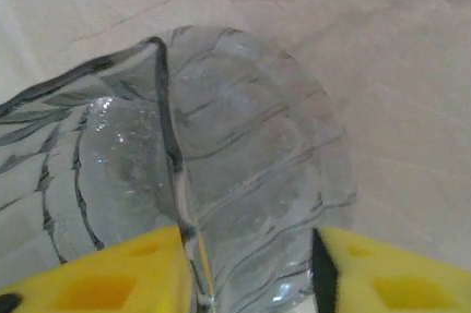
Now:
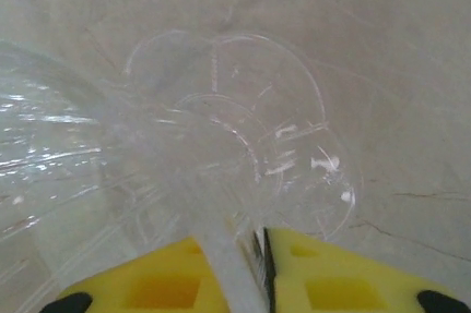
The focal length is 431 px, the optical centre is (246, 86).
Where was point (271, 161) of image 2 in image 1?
hidden
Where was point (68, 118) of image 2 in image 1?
hidden
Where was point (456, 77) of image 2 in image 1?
out of view
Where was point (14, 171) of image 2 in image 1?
hidden
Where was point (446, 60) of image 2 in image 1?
out of view
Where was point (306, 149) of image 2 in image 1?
hidden
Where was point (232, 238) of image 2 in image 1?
moved
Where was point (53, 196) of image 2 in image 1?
out of view
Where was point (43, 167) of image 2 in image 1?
hidden
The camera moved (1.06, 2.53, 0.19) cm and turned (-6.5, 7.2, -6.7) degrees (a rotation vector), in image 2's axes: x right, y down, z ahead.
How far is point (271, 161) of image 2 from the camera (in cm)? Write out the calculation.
In image 1: hidden, so can't triangulate
Depth by eye ≈ 16.8 cm
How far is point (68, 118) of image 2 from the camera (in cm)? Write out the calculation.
In image 1: hidden, so can't triangulate
Depth by eye ≈ 18.6 cm
